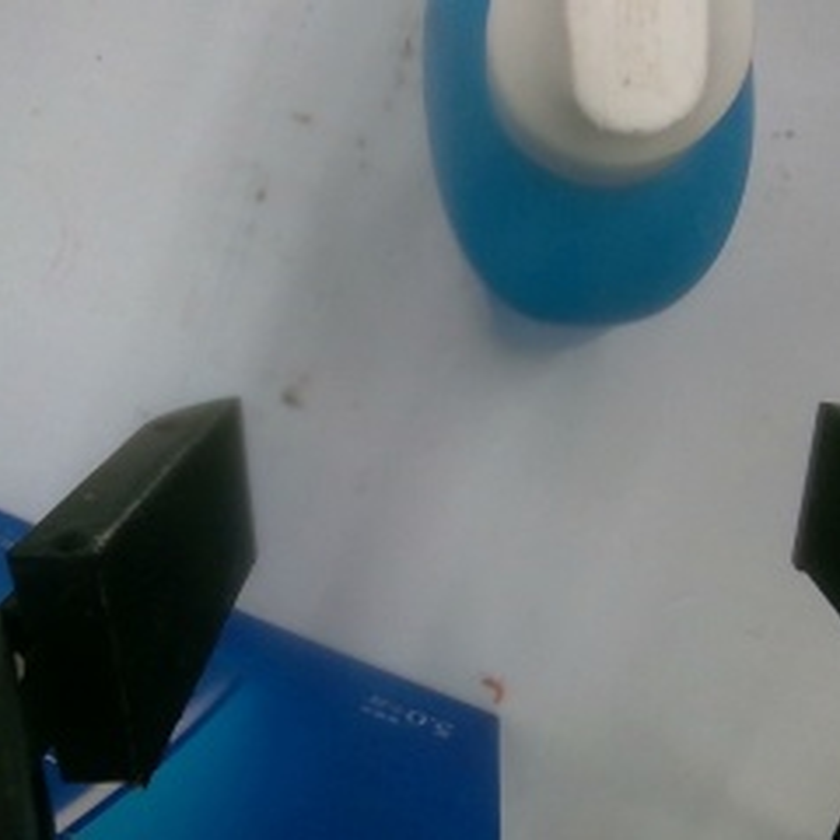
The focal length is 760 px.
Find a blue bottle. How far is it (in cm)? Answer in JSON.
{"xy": [593, 208], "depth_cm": 10.6}
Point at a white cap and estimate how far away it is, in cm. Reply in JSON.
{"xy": [614, 71], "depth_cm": 8.4}
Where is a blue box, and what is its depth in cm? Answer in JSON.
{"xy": [320, 750], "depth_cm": 22.9}
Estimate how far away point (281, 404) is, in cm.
28.8
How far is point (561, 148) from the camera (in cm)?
9.3
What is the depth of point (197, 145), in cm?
28.1
